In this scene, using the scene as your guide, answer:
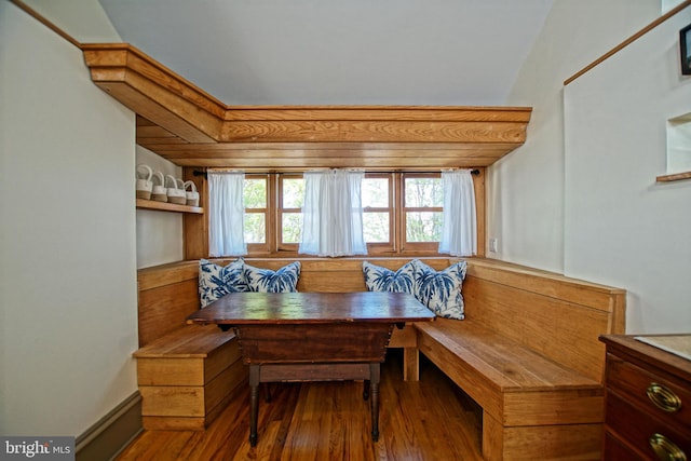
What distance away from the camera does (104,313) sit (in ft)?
4.59

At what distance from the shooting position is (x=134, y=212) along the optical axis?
1.62 meters

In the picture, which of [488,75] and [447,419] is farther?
[488,75]

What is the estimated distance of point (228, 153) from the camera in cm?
221

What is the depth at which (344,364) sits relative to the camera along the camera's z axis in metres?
1.49

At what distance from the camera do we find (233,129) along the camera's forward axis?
191 centimetres

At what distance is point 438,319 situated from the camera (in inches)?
85.0

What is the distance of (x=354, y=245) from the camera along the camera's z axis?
8.57 ft

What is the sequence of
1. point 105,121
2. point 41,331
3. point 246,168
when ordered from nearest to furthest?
point 41,331, point 105,121, point 246,168

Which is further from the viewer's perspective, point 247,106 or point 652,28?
point 247,106

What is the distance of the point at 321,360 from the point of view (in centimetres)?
148

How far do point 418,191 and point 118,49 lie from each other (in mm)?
2462

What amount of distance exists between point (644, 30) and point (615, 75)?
18cm

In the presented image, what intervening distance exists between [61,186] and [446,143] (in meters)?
2.29

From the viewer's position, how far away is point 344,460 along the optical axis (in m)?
1.35

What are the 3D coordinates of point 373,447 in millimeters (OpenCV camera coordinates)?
(154, 1216, 1438)

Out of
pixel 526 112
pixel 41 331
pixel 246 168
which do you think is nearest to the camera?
pixel 41 331

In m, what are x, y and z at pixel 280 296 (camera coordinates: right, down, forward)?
(-0.47, 0.47, 1.85)

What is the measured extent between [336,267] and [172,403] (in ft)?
4.93

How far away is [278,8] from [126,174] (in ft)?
4.75

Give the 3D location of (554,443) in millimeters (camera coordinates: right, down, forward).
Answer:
(1023, 1041, 1257)

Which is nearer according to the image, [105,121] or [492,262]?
[105,121]

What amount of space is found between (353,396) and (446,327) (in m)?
0.88
